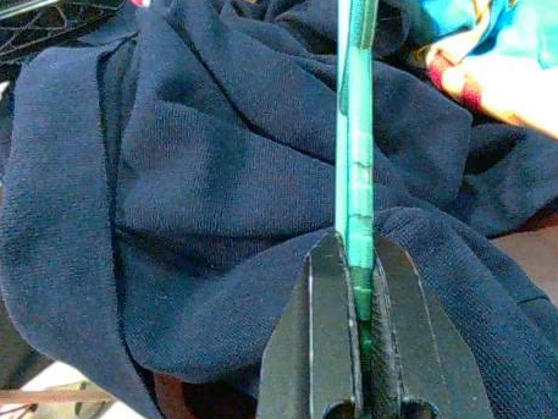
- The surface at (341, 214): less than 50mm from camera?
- No.
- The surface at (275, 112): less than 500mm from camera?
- Yes.
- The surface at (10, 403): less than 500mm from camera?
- No.
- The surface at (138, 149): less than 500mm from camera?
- Yes.
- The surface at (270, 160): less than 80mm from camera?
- No.
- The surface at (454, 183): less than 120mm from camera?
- No.
